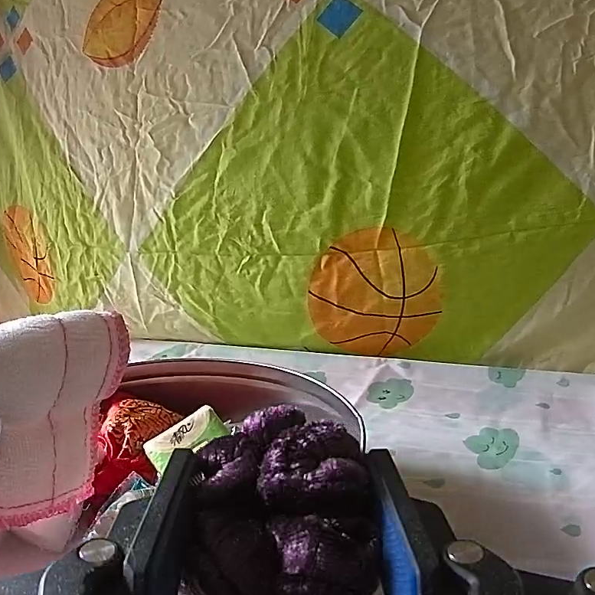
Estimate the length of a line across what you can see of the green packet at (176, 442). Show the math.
Real span ≈ 4.9 cm
Endpoints: (149, 459), (218, 418)
Apparent span = √((218 - 149)² + (459 - 418)²) = 80 px
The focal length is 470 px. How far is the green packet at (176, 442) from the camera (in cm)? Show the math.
Distance from the camera = focal length · real span / apparent span = 470 · 4.9 / 80 = 28.8 cm
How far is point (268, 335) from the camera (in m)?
0.558
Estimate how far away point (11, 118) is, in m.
0.615
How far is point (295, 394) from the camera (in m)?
0.329
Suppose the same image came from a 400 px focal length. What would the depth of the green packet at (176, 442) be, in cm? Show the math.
Distance from the camera = focal length · real span / apparent span = 400 · 4.9 / 80 = 24.5 cm
